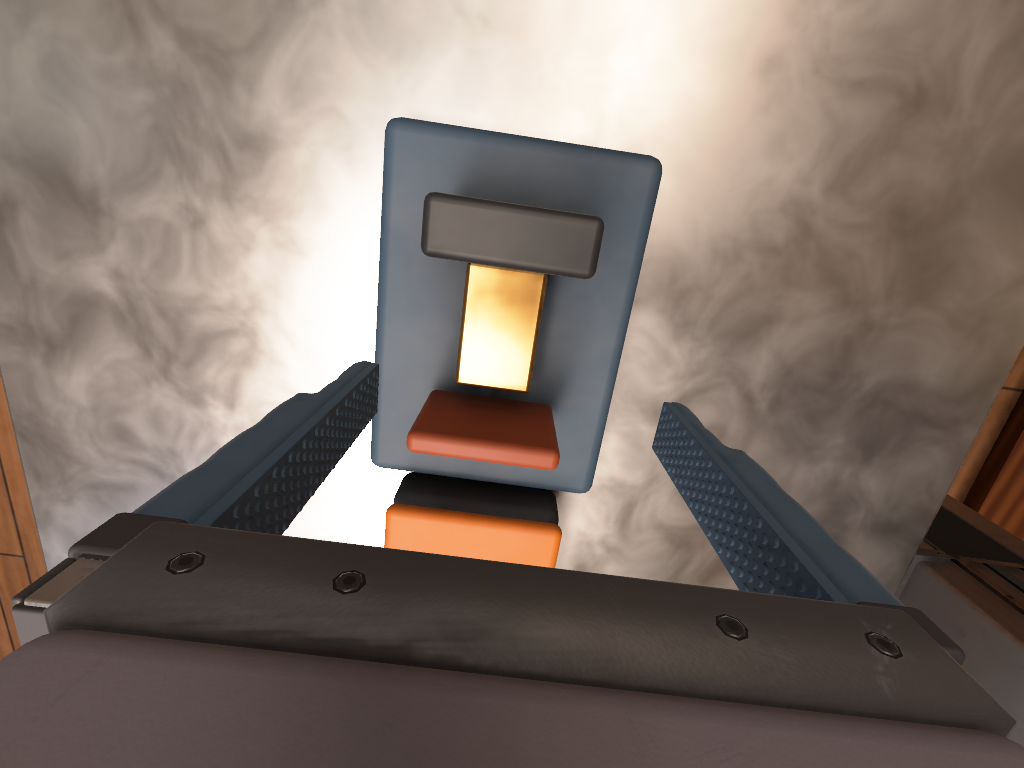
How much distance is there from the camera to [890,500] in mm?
390

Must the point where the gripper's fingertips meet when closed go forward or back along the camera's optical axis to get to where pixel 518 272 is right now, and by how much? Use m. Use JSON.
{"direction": "forward", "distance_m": 0.066}

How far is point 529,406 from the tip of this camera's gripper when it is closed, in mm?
114

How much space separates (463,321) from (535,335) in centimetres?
4.6

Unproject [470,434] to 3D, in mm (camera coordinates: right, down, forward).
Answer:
(-24, 30, 265)

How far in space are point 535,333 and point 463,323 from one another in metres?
0.046

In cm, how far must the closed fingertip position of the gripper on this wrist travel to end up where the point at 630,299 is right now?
14.7

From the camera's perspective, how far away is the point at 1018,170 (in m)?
0.308

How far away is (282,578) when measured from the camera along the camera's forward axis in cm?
6.7

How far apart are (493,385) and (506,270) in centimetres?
7.4

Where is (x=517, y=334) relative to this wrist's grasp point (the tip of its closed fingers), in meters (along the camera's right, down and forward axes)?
(0.000, -0.042, 0.078)

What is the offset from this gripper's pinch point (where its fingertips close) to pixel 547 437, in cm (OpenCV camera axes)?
(1.8, 2.2, 6.8)

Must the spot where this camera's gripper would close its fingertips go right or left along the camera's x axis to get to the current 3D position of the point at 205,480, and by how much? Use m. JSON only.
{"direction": "left", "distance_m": 0.073}

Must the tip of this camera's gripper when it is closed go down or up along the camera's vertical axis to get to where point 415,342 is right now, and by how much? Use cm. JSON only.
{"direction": "up", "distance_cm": 4.0}

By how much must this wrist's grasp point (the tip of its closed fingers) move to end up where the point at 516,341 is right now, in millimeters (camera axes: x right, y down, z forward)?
(0, -37, 80)

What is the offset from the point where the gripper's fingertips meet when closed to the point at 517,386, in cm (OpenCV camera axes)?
(0.0, -0.9, 8.9)

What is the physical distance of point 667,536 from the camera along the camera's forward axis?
1.331ft

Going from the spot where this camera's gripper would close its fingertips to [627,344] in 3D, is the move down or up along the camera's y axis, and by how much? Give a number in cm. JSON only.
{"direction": "up", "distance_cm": 4.1}

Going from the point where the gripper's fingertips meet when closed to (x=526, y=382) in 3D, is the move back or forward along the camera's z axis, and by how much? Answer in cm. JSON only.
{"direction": "forward", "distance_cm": 8.8}

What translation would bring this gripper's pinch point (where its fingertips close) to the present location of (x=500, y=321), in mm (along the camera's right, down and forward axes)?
(-11, -50, 76)
